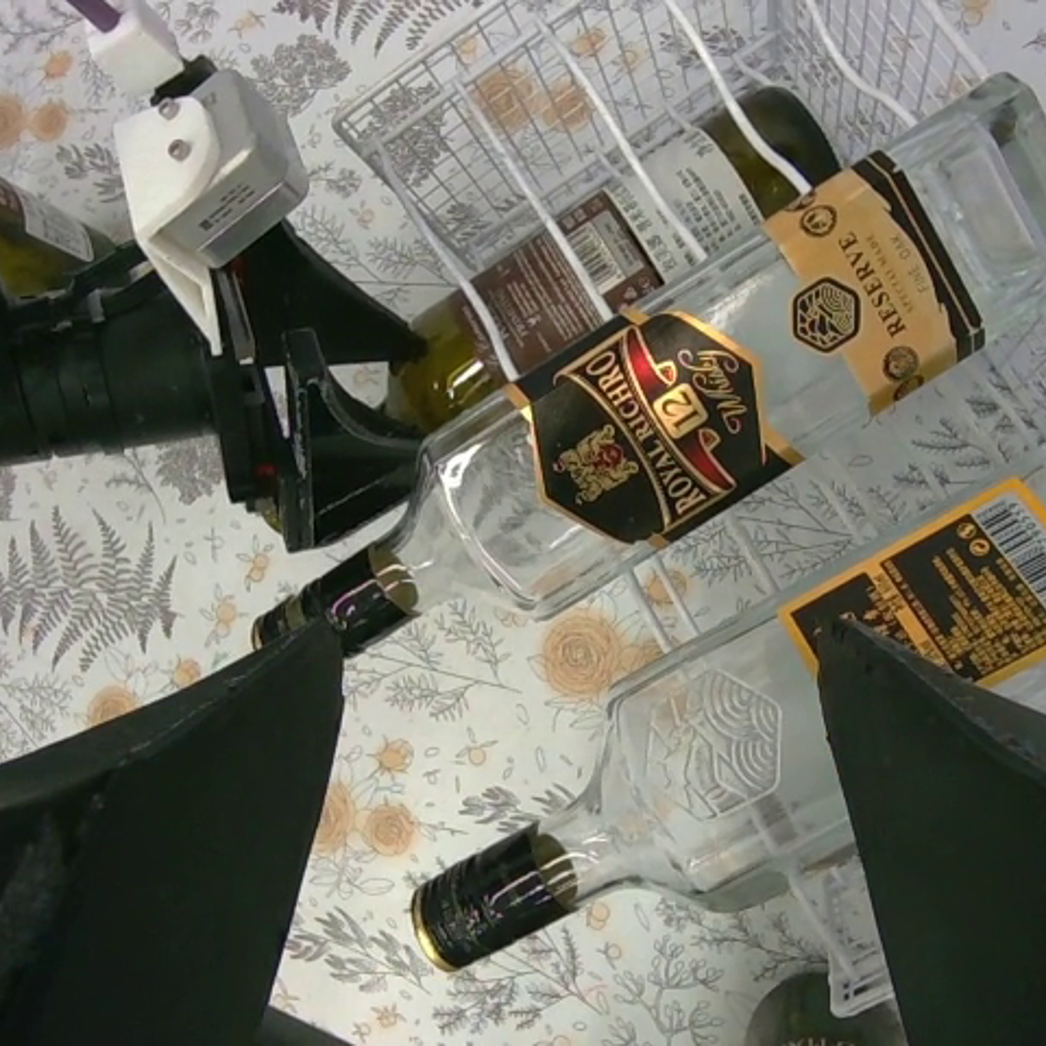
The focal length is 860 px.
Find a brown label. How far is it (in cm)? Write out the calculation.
Location: (885, 303)
Edge pixels: (812, 192), (924, 381)
Size in pixels = √((924 − 812)² + (381 − 192)²) = 220 px
Physical size ≈ 6.0 cm
Depth = focal length × physical size ÷ size in pixels = 860 × 6.0 ÷ 220 = 23.5 cm
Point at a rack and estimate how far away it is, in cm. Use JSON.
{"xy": [545, 103], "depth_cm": 47.6}
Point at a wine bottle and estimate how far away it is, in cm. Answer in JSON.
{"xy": [715, 179], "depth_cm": 33.1}
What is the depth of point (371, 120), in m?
0.50
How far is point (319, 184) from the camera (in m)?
0.51
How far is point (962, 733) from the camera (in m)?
0.09
